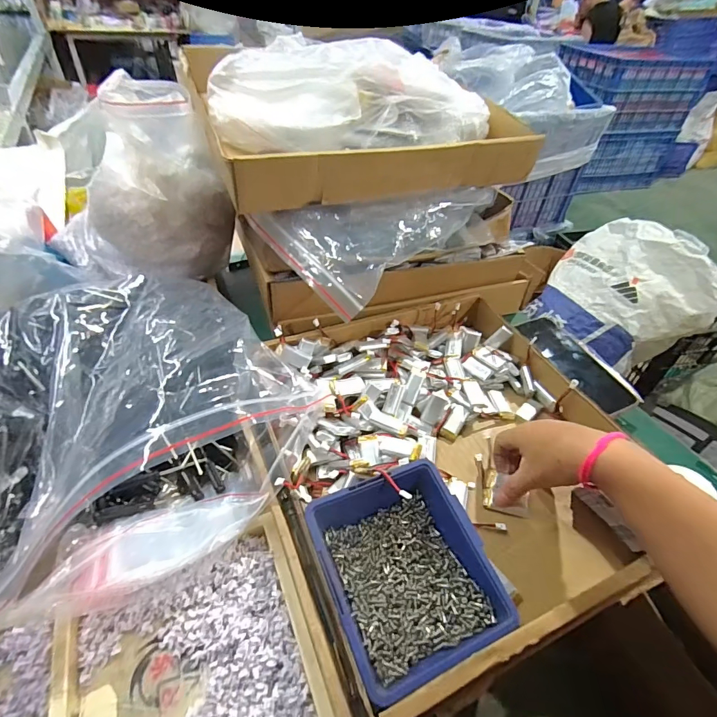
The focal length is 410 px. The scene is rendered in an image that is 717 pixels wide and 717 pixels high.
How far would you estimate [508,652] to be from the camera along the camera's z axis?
28.0 centimetres

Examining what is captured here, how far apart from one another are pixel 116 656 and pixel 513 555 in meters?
0.333

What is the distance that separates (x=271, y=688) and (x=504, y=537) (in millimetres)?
233

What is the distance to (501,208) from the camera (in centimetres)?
56.9

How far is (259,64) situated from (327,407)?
1.283ft

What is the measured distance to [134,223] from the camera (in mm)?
503

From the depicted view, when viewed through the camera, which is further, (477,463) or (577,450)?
(477,463)

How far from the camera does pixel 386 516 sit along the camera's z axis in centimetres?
37.1

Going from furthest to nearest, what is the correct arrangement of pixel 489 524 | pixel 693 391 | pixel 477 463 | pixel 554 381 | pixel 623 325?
1. pixel 693 391
2. pixel 623 325
3. pixel 554 381
4. pixel 477 463
5. pixel 489 524

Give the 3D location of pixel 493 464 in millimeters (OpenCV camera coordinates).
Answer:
(142, 111, 434)

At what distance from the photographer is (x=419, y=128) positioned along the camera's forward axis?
18.77 inches

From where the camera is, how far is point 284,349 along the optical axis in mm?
477

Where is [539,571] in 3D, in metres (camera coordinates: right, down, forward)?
(0.162, 0.191, 0.370)

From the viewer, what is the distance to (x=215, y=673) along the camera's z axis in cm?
29.6

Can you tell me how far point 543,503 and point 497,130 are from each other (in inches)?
18.89

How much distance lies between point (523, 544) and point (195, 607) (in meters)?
0.291

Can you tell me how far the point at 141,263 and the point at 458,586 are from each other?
519 mm

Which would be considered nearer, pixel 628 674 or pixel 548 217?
pixel 628 674

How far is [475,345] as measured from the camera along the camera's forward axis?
1.758 ft

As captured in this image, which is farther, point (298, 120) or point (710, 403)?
point (710, 403)

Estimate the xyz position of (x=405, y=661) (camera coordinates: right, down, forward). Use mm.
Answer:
(34, 215, 293)

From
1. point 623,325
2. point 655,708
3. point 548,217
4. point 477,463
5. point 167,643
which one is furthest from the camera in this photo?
point 548,217

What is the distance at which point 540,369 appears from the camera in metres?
0.510
